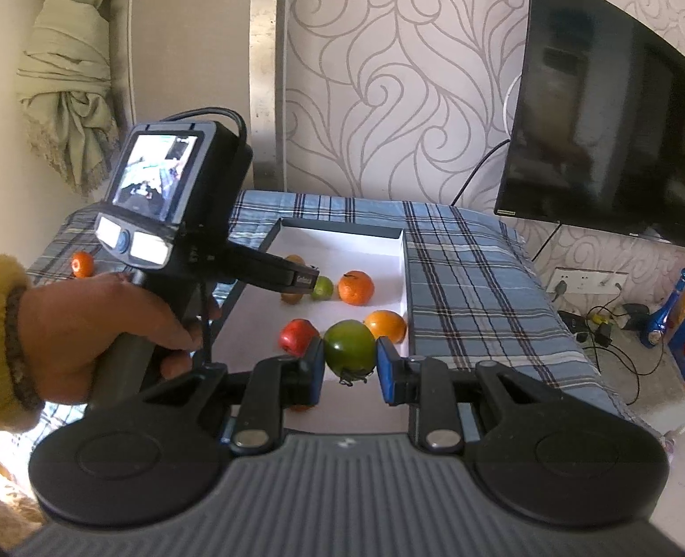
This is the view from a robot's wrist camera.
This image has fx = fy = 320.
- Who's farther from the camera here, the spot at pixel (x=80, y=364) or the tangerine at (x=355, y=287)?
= tangerine at (x=355, y=287)
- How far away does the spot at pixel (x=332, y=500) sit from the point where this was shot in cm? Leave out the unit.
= 4.2
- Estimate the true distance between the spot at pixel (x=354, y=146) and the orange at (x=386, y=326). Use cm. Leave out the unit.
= 46.1
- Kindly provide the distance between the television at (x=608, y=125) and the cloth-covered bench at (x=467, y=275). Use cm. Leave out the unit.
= 50.3
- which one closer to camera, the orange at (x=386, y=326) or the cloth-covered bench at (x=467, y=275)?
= orange
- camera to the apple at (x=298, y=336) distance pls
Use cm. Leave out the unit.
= 27.7
